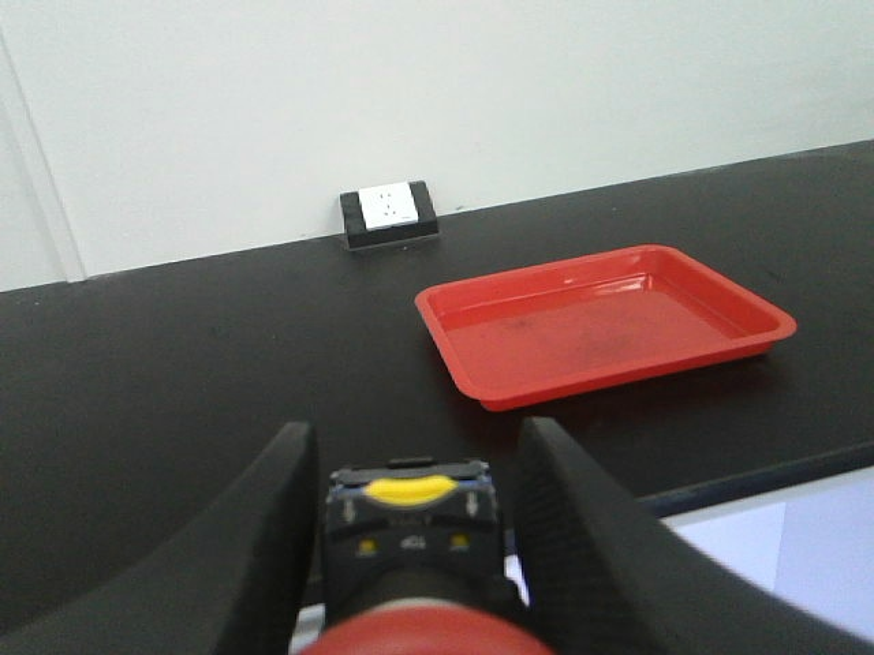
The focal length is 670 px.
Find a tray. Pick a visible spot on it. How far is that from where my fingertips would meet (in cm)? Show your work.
Where the fingertips would meet: at (423, 465), depth ≈ 12.0 cm
Tray: at (541, 333), depth ≈ 74.3 cm
Forward = object depth − fingertip depth = 74.3 − 12.0 = 62.3 cm
Right of the fingertips ≈ 13.1 cm
Down from the fingertips ≈ 1.0 cm
Total distance = √(forward² + right² + down²) = √(62.3² + 13.1² + 1.0²) = 63.7 cm
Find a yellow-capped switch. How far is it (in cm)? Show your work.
Position in the image: (404, 491)
Edge pixels: (365, 493), (454, 488)
Span in the image = √((454 − 365)² + (493 − 488)²) = 89 px
Physical span ≈ 1.4 cm
Distance from the camera = focal length × physical span / span in the image = 670 × 1.4 / 89 = 10.5 cm
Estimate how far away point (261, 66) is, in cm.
102.9
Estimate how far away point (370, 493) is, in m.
0.109
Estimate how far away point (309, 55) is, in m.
1.035
